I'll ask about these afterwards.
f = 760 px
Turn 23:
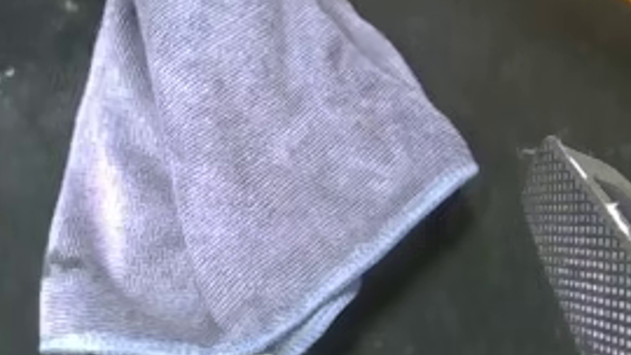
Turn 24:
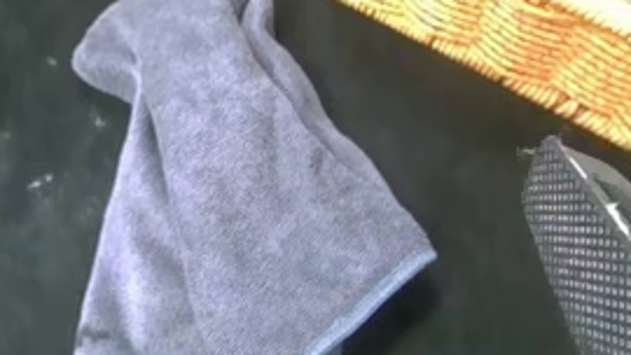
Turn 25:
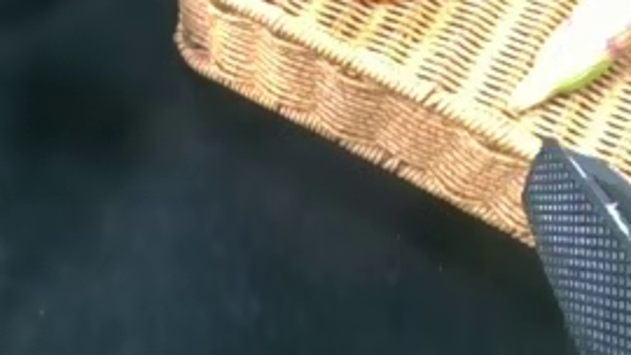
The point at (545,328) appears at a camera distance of 33.5cm.
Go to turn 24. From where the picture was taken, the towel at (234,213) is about 27.1cm away.
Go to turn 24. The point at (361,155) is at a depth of 30.1cm.
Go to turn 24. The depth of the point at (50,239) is 29.8cm.
